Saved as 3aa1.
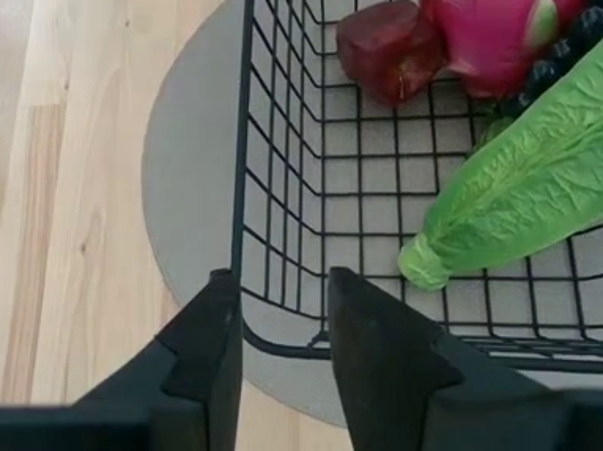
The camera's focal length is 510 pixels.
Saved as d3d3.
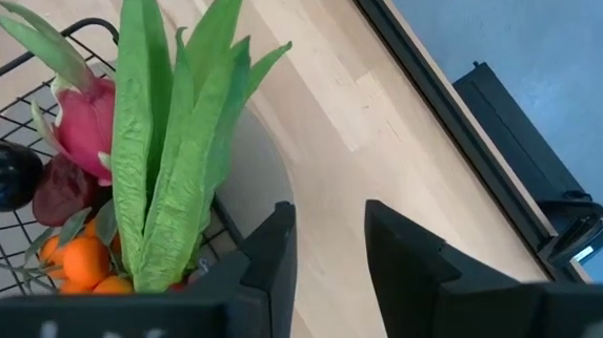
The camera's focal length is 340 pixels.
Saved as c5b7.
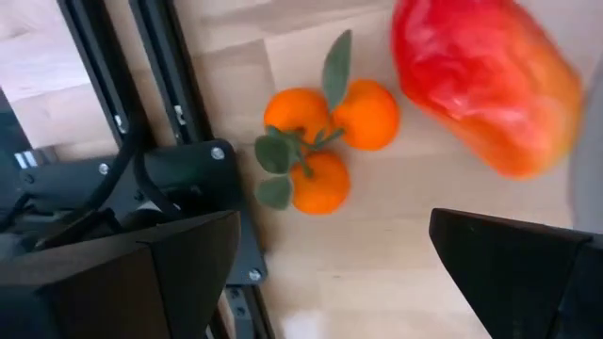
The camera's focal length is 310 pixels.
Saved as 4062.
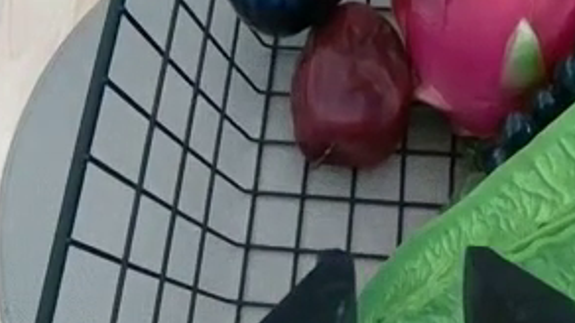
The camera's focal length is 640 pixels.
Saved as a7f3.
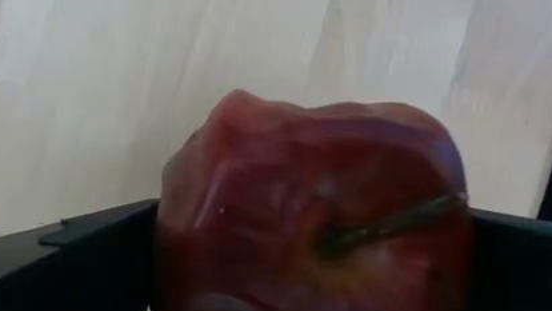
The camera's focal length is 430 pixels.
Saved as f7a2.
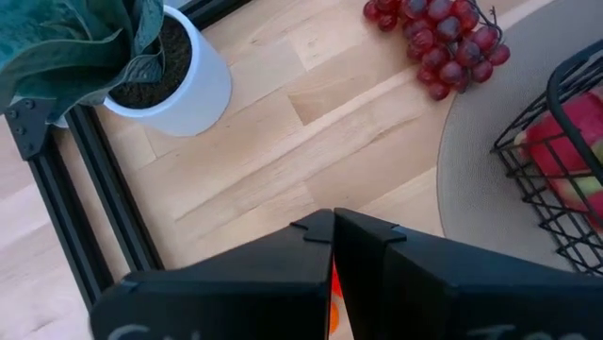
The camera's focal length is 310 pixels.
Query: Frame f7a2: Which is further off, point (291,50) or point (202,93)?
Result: point (291,50)
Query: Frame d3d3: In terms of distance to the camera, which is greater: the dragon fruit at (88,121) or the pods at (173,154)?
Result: the dragon fruit
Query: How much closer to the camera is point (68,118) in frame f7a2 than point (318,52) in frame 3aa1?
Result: 0.085 m
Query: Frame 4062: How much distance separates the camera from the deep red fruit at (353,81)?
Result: approx. 0.290 m
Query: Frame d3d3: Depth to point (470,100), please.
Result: approx. 0.686 m
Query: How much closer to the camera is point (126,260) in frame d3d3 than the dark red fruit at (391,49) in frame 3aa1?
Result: 0.057 m
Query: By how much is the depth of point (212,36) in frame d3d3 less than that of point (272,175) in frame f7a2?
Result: 0.118 m
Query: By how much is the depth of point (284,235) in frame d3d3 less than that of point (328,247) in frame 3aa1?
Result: 0.278 m
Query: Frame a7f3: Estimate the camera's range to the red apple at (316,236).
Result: approx. 0.075 m
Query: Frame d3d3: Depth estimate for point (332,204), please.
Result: approx. 0.368 m
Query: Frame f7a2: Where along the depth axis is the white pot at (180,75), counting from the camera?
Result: approx. 0.248 m
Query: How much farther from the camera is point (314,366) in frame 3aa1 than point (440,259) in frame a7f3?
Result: 0.250 m
